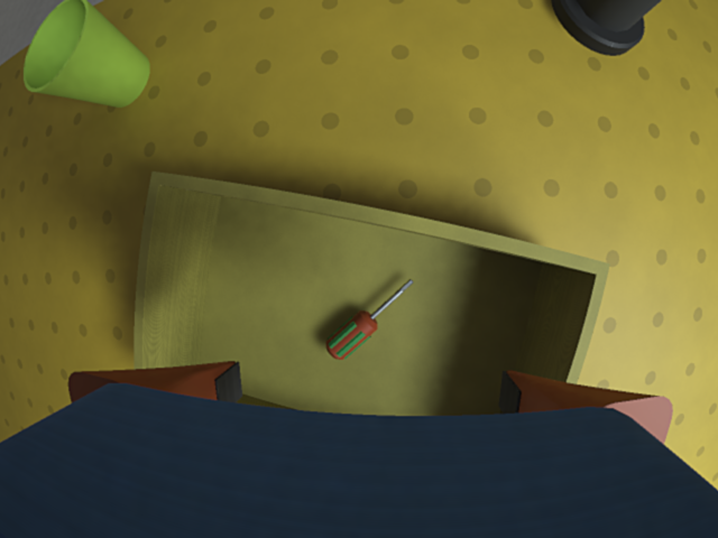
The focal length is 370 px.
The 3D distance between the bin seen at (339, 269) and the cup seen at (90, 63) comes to 257mm.
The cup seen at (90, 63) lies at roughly 197mm from the camera.
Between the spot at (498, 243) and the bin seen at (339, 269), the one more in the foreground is the spot at (498, 243).
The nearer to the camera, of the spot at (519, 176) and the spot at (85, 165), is the spot at (519, 176).
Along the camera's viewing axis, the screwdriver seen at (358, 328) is 253mm out.
